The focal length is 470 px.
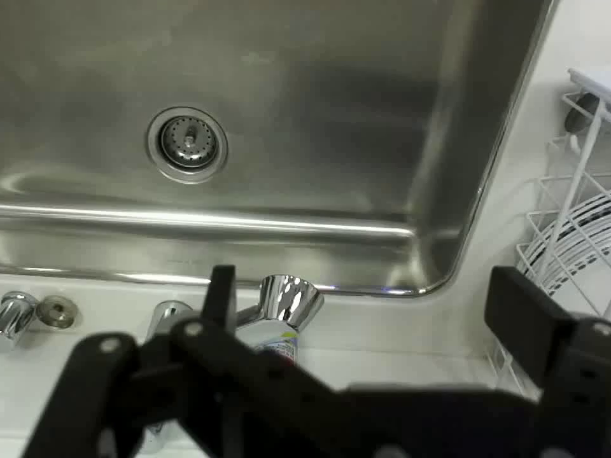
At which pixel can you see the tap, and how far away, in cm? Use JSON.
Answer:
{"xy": [289, 299], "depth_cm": 40.0}

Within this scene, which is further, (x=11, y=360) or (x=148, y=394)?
(x=11, y=360)

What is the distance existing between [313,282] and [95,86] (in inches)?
15.35

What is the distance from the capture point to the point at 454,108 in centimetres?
59.5

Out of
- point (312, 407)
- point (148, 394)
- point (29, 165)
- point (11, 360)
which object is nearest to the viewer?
point (312, 407)

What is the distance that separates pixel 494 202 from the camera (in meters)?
0.551

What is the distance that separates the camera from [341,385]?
63.6cm

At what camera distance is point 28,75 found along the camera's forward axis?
58.1 centimetres

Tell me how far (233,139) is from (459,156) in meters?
0.294

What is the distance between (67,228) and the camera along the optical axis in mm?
662

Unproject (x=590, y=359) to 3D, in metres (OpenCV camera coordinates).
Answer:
(0.058, 0.027, 0.101)

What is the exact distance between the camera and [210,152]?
65.5 cm

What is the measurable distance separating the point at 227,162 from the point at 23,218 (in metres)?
0.315

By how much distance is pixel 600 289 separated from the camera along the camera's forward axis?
540 mm

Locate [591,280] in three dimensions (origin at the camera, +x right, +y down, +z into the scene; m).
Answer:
(0.312, 0.057, 0.536)

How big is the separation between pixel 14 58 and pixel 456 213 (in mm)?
593

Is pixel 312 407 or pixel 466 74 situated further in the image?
pixel 466 74

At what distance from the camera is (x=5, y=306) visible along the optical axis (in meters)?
0.590
